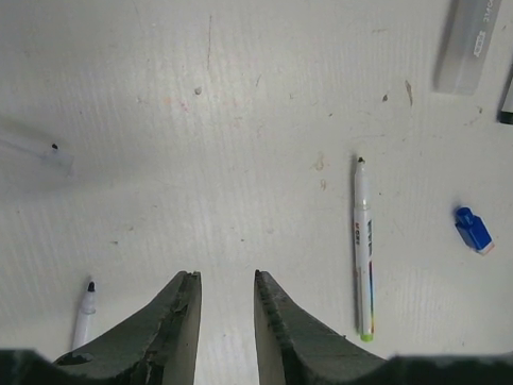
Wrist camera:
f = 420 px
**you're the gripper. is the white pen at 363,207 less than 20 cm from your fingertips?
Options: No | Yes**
Yes

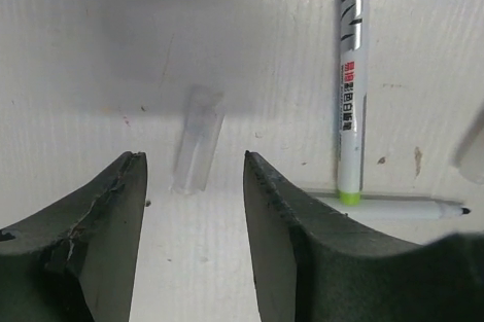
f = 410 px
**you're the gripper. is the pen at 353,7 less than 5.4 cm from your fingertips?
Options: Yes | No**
No

